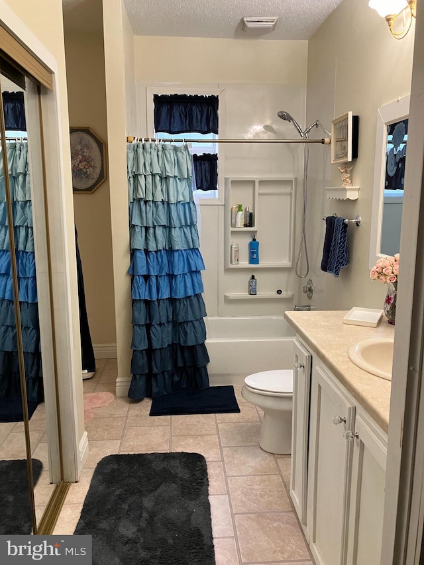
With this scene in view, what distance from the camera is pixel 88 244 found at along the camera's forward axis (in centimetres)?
411

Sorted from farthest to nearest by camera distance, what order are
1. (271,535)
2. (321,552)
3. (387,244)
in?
1. (387,244)
2. (271,535)
3. (321,552)

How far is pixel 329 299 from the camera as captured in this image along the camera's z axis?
3410 mm

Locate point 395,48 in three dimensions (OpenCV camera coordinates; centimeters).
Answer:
(94, -120, 233)

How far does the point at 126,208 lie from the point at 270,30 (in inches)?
72.4

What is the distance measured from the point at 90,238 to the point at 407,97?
282 centimetres

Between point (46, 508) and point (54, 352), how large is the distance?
716 millimetres

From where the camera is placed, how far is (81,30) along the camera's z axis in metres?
3.69

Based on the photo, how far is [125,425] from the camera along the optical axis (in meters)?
3.03

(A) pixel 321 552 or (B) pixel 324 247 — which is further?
(B) pixel 324 247

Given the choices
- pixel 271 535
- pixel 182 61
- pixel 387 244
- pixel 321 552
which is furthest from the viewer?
pixel 182 61

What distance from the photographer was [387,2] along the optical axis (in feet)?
6.95

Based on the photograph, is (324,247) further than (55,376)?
Yes

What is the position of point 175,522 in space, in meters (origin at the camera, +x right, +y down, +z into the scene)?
(-0.17, 1.11, 2.11)

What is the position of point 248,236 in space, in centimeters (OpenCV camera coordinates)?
(33, -42, 416)

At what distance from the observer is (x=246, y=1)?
3.11m

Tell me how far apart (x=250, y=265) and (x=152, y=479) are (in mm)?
2191

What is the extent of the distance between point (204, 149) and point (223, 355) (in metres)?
1.79

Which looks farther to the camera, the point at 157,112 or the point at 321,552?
the point at 157,112

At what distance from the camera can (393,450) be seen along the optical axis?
30.9 inches

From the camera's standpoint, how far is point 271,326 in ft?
13.7

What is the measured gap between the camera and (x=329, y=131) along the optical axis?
3.38 metres

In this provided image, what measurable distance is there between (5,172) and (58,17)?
3.52 feet
